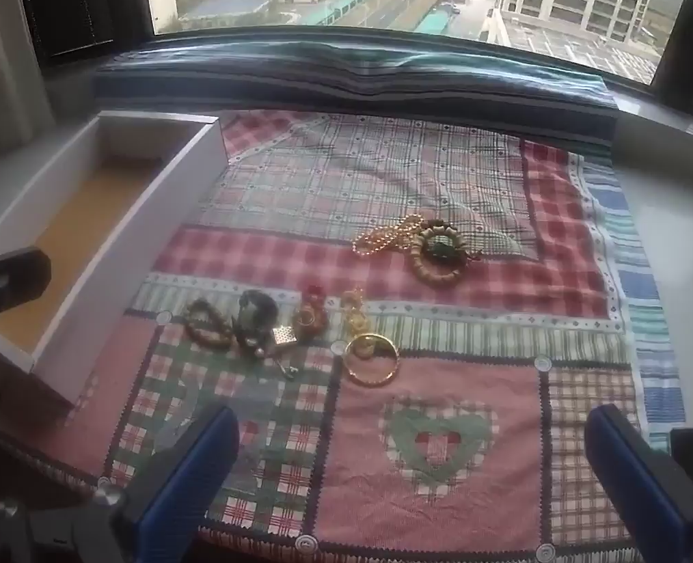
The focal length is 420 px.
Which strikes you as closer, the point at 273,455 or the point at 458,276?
the point at 273,455

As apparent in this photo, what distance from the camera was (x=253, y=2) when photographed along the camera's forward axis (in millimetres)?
808

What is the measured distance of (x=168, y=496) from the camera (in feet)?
0.270

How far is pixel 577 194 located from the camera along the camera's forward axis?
0.636 meters

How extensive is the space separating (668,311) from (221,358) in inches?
25.16

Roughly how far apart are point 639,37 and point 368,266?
80.4 cm

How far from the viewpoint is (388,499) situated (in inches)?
15.16

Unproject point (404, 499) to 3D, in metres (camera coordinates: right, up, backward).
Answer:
(0.052, -0.221, -0.383)

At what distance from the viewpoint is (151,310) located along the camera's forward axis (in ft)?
1.756

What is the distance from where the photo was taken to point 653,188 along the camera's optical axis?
676 mm

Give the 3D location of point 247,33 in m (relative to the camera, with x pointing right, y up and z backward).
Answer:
(-0.248, 0.563, -0.828)

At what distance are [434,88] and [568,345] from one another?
0.532 metres

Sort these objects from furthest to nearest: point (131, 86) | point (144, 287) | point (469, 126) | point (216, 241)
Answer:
point (131, 86), point (469, 126), point (216, 241), point (144, 287)

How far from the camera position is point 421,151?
72.3 cm

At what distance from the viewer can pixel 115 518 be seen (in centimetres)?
6.9

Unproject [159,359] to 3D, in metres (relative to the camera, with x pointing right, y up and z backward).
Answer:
(-0.240, -0.096, -0.491)

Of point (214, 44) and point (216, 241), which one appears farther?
point (214, 44)

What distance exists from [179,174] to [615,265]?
26.89 inches

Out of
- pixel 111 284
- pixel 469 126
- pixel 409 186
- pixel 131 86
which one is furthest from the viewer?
pixel 131 86

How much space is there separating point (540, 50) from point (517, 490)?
86.7cm

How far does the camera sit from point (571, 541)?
33.5 centimetres

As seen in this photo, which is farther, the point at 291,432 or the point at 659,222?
the point at 659,222

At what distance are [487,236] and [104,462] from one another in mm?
600
